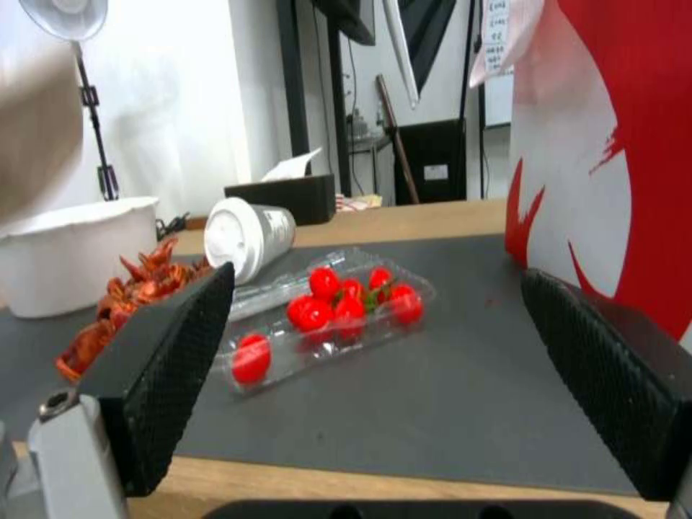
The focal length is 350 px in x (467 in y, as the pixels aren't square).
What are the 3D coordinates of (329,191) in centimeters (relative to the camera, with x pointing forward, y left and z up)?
(79.1, 4.1, 11.4)

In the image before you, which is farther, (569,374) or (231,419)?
(231,419)

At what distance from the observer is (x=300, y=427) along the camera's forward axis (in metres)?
0.242

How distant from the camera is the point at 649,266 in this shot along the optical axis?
21.0cm

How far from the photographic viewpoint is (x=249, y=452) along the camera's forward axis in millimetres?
229

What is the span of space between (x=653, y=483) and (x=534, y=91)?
312 millimetres

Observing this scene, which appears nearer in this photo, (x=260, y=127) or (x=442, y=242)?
(x=442, y=242)

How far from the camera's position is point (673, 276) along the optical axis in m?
0.194

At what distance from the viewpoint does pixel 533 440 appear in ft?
0.669

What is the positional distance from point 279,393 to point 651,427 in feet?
0.793

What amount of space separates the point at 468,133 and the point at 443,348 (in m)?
2.527

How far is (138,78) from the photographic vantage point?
2.954ft

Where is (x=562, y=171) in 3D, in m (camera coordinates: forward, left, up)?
(0.287, -0.178, 0.054)

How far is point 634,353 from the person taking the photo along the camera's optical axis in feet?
0.249

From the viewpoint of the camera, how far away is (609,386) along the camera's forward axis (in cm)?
8.3

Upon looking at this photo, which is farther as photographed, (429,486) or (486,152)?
(486,152)

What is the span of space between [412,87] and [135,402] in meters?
1.272

